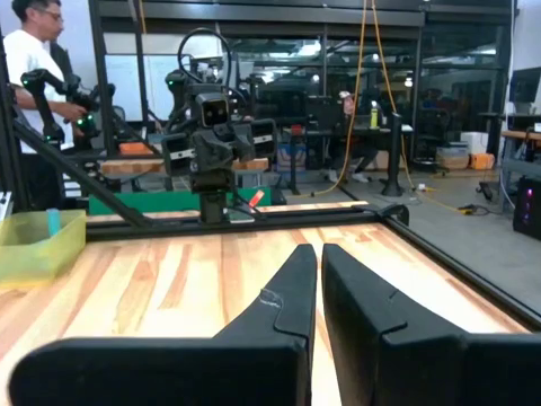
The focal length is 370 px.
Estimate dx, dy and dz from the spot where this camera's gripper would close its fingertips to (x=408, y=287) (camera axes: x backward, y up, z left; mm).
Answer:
(-417, -105, -186)

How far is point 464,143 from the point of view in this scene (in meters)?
5.396

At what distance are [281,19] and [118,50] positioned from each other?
213.4 centimetres

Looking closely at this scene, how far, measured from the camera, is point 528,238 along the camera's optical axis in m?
2.993

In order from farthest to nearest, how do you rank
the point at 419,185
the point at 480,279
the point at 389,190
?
the point at 419,185 > the point at 389,190 > the point at 480,279

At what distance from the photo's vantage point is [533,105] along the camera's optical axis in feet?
12.213

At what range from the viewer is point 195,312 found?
1.568 feet

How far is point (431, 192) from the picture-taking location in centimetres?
451.0

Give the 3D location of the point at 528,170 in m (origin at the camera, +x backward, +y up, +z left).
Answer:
(-3.193, 0.293, -2.352)

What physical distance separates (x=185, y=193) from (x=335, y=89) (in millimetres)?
3999

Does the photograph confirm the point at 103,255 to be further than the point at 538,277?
No

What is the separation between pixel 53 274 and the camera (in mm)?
581

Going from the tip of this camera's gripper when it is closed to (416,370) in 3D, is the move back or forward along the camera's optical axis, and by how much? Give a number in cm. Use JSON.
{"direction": "back", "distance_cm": 5.9}

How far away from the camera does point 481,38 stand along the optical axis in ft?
16.170

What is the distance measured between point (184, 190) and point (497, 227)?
2.956 meters

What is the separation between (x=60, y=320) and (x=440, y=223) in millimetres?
3496

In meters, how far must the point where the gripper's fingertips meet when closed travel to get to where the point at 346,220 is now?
0.715

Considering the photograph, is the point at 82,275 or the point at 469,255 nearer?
the point at 82,275

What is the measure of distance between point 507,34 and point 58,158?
596.5 cm

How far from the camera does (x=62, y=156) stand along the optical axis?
0.699m

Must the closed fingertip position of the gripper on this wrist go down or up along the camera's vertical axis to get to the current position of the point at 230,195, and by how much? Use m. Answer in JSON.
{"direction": "up", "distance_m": 0.035}

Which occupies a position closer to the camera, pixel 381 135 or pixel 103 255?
pixel 103 255

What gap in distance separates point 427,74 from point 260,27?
2457 millimetres

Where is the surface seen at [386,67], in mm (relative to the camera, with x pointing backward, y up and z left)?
(-5046, 1912, -1630)

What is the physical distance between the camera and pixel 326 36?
495.2cm

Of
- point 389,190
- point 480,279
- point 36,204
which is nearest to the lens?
point 480,279

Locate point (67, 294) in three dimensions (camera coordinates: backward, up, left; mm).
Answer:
(-532, -130, 287)
